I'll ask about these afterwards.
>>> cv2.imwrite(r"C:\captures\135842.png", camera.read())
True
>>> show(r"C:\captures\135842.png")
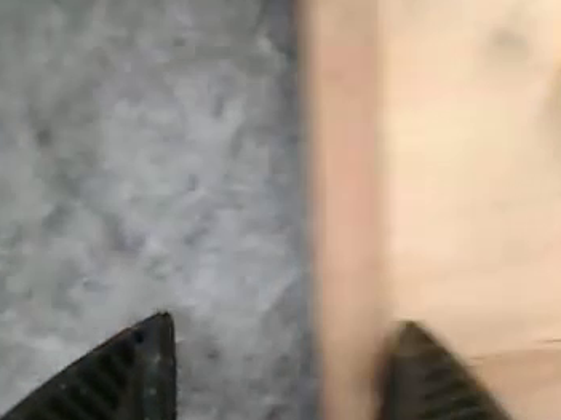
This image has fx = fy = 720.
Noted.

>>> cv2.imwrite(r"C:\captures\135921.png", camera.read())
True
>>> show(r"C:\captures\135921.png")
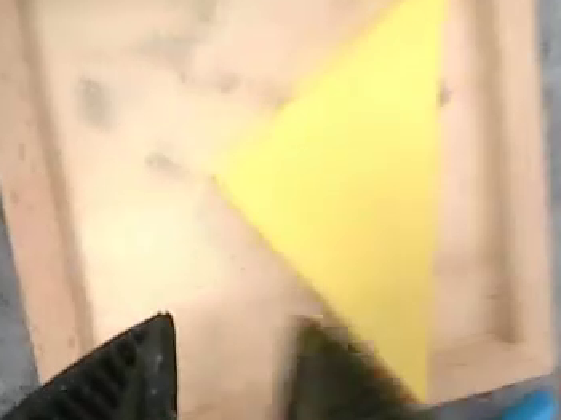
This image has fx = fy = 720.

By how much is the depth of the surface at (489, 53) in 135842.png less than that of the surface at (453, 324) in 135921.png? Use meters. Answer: 0.063
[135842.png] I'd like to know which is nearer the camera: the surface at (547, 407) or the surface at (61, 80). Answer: surface at (61, 80)
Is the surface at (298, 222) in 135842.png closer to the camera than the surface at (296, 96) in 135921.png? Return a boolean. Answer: True
